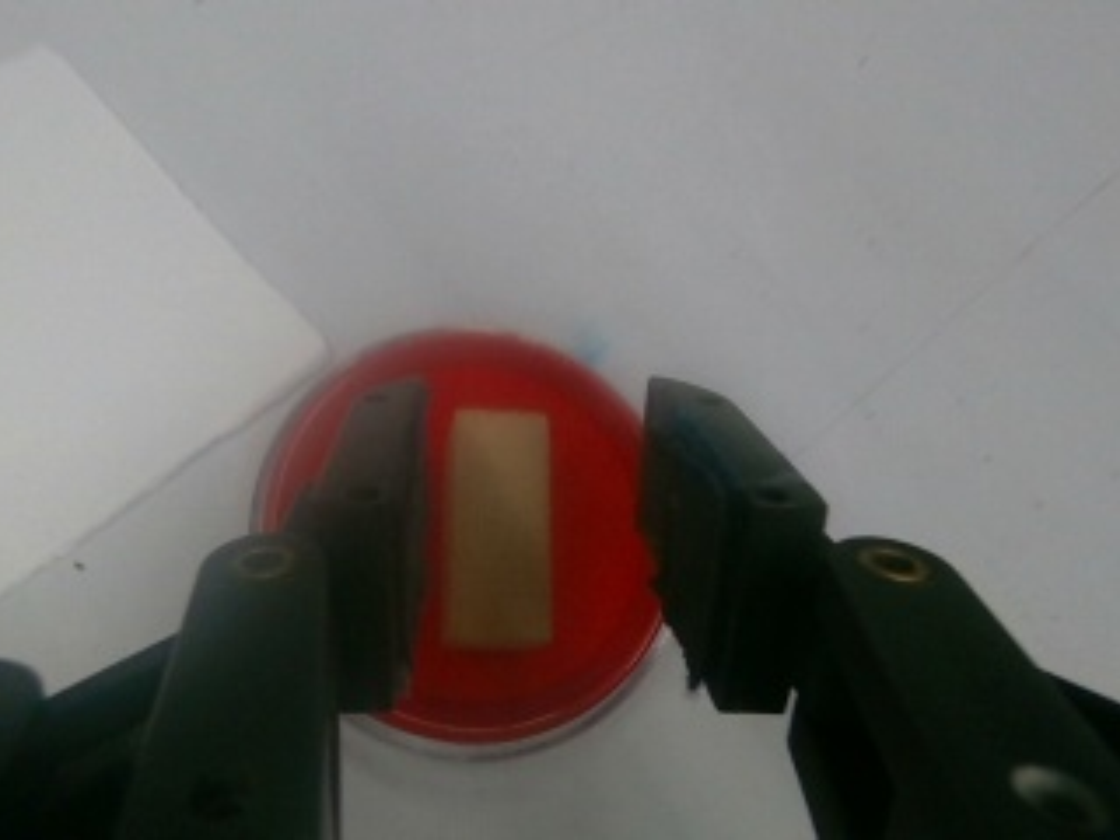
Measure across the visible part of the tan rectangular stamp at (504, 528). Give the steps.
Real span ≈ 1.9 cm
Endpoints: (446, 528), (551, 528)
Span in pixels = 551 − 446 = 105 px
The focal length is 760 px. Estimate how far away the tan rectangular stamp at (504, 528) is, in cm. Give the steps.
Distance from the camera = focal length × real span / span in pixels = 760 × 1.9 / 105 = 13.8 cm
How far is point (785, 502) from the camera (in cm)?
7.5
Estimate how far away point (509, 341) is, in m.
0.15
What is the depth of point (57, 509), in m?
0.14
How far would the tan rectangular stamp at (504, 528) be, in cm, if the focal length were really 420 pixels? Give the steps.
Distance from the camera = focal length × real span / span in pixels = 420 × 1.9 / 105 = 7.6 cm
